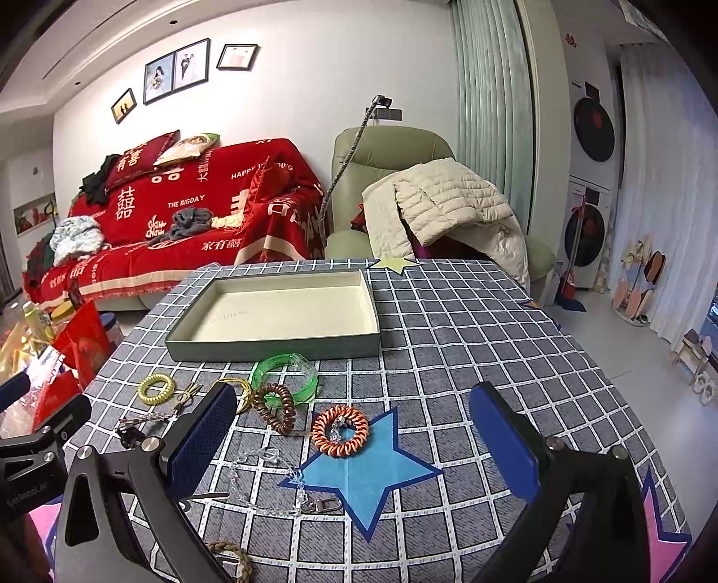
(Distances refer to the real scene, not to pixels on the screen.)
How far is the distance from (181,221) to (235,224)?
327 millimetres

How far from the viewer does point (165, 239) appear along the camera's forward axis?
1.30 metres

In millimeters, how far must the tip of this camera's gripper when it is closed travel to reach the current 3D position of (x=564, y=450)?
97

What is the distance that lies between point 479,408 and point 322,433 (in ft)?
0.58

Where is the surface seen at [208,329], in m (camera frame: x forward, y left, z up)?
(0.395, 0.226, -0.036)

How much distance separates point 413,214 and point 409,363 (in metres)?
0.60

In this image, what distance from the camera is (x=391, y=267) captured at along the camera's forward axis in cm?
60.0

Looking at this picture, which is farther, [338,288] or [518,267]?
[518,267]

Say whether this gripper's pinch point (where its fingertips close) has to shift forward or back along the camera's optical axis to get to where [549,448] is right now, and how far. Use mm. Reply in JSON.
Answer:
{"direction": "back", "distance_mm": 72}

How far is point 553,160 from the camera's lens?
1006mm

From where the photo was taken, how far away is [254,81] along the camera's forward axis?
1432 millimetres

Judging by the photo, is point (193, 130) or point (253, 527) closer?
point (253, 527)

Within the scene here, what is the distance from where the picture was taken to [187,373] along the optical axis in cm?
30.9

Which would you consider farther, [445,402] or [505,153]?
[505,153]

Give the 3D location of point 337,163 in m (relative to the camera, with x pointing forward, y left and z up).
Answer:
(1.316, 0.075, 0.750)

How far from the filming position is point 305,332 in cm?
38.8

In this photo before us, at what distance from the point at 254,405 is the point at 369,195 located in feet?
3.06

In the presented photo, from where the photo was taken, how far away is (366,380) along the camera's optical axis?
306 mm

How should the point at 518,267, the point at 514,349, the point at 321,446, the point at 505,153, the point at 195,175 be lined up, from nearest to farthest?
the point at 321,446, the point at 514,349, the point at 518,267, the point at 505,153, the point at 195,175

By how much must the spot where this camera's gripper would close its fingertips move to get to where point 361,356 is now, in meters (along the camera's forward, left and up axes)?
(0.213, -0.011, -0.027)

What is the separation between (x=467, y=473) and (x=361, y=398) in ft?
0.45

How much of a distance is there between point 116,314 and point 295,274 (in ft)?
5.68

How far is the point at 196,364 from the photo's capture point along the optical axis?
327 mm

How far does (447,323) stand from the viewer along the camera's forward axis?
0.41m

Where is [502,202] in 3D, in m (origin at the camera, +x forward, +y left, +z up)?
(0.831, -0.542, 0.374)

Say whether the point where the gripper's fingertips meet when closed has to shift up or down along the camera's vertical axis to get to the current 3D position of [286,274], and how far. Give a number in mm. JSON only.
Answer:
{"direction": "up", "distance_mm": 95}

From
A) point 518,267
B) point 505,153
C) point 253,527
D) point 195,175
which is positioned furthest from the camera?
point 195,175
